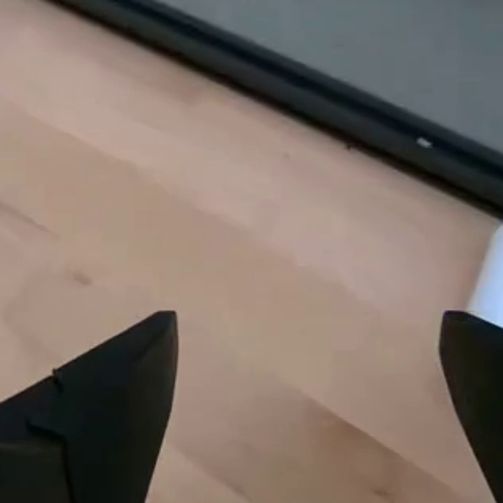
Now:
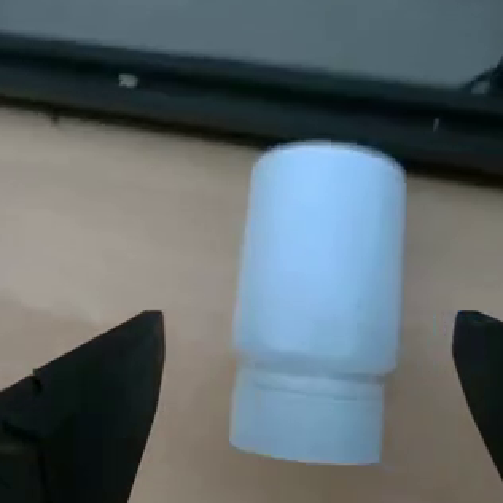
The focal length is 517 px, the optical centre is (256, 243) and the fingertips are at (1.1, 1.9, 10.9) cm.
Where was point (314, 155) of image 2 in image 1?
out of view
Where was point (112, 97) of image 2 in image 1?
[406, 149]
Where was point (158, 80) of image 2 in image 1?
[442, 148]
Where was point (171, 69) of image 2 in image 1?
[454, 143]
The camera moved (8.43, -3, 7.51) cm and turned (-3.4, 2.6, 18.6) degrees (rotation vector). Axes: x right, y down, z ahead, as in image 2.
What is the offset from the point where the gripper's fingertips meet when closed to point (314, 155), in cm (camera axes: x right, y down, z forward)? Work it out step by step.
Same point in image 1: out of view, so can't triangulate
Estimated depth ≈ 13.0 cm
Right of the camera = (x - centre x) × depth / focal length = (314 - 256) × 13.0 / 517 = 1.5 cm
Down from the camera = (y - centre y) × depth / focal length = (155 - 243) × 13.0 / 517 = -2.2 cm
From the fingertips = (right, down, depth) - fingertips = (1.5, -2.2, 13.0) - (1.1, 1.9, 10.9) = (0.4, -4.1, 2.1) cm
Between the fingers? no
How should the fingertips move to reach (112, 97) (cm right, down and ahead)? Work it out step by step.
Same point in image 1: (406, 149)
Lens distortion: small
Corrected for the turn = (406, 149) rotated by (3.4, -2.6, -18.6) degrees = (341, 79)
Parallax in x = 341 - 112 = 229 px
Pixels from centre = 341 - 256 = 85 px
Depth = (focal length × move right - pixels from centre × move ahead) / parallax = (517 × 8.43 - 85 × 7.51) / 229 = (4358.31 - 638.35) / 229 = 3719.96 / 229 = 16.2 cm
Right of the camera = (x - centre x) × depth / focal length = (112 - 256) × 16.2 / 517 = -4.5 cm
Down from the camera = (y - centre y) × depth / focal length = (97 - 243) × 16.2 / 517 = -4.6 cm
From the fingertips = (right, down, depth) - fingertips = (-4.5, -4.6, 16.2) - (1.1, 1.9, 10.9) = (-5.6, -6.5, 5.3) cm
Between the fingers? no
